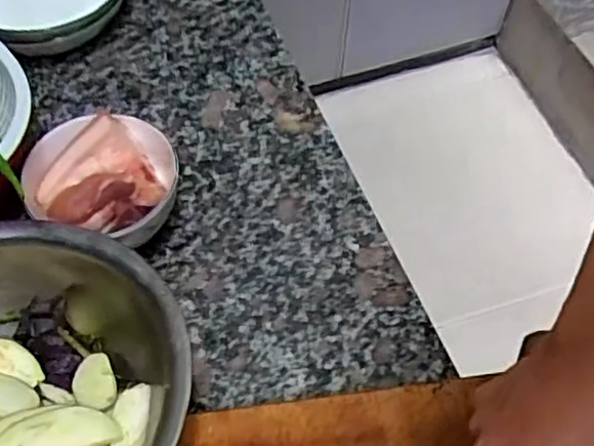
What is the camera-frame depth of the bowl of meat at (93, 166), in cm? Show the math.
Edges: (21, 179), (178, 179)
Actual span across the view ≈ 13.1 cm
Span in pixels = 178 − 21 = 157 px
Focal length ≈ 660 px
Depth = focal length × actual span / span in pixels = 660 × 13.1 / 157 = 55.1 cm
